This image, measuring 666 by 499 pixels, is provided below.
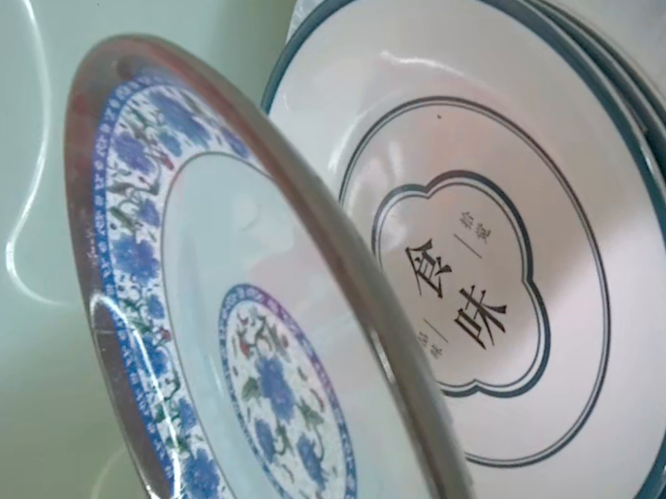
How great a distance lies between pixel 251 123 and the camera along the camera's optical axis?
0.097m

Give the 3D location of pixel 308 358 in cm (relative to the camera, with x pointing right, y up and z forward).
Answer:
(-0.3, -1.9, 12.8)

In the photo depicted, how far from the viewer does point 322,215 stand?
9.1cm

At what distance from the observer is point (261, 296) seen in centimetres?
13.8

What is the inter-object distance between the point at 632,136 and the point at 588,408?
74 mm

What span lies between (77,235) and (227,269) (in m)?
0.055

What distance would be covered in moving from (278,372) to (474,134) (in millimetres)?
86

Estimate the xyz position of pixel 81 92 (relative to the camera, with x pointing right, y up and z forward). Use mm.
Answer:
(-51, 31, 155)

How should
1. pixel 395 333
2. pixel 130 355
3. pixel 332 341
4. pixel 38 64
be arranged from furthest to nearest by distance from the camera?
1. pixel 38 64
2. pixel 130 355
3. pixel 332 341
4. pixel 395 333

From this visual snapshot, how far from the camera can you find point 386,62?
0.196 m

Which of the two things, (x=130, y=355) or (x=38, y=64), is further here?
(x=38, y=64)

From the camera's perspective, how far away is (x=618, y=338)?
6.34 inches

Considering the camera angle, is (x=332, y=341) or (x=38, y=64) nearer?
(x=332, y=341)

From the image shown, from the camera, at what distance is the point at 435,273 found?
0.211 m

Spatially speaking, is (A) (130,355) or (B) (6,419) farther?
(B) (6,419)

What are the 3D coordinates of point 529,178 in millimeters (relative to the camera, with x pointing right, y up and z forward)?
(55, 18, 173)

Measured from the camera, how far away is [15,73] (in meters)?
0.229

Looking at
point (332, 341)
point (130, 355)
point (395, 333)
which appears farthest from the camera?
point (130, 355)

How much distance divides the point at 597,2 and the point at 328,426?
11.0cm

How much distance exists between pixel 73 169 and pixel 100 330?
0.045m

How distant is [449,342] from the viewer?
0.213 metres

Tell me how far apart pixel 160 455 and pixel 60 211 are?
0.329 feet

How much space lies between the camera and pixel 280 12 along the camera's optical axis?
25.6 cm
